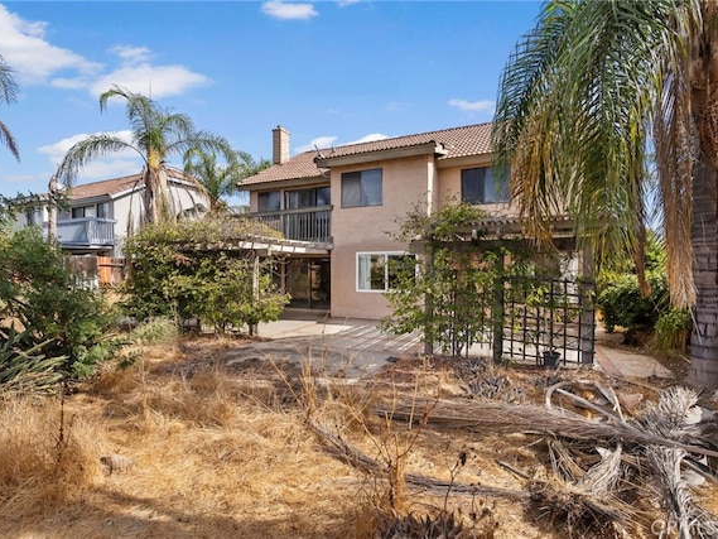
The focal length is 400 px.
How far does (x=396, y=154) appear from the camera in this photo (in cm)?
1427

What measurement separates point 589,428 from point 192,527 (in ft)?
12.4

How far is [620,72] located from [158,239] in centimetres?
1112

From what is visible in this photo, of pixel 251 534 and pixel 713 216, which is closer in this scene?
pixel 251 534

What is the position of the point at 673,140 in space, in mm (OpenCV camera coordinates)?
(4214, -1727, 5440)

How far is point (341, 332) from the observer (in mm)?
12699

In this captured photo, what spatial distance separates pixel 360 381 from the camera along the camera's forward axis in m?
5.97

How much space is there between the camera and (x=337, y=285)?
15.9 m

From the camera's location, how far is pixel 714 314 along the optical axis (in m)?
6.20

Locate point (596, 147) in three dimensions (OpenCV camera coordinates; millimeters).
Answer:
(2715, -1402, 4635)

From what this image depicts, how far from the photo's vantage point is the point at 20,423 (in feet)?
12.5

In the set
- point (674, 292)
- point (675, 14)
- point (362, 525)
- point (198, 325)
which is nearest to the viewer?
point (362, 525)

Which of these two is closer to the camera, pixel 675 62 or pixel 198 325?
pixel 675 62

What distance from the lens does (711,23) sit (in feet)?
17.6

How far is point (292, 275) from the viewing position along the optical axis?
1979 centimetres

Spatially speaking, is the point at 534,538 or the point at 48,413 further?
the point at 48,413

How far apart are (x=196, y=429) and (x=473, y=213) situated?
622cm

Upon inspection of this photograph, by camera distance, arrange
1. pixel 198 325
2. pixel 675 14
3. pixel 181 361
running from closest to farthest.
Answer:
pixel 675 14, pixel 181 361, pixel 198 325

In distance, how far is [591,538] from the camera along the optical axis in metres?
3.01

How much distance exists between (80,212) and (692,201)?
29475 mm

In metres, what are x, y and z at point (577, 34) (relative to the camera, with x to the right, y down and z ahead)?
(2.37, -2.55, 4.39)

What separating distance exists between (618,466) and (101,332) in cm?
675

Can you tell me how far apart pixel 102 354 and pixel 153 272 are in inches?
226
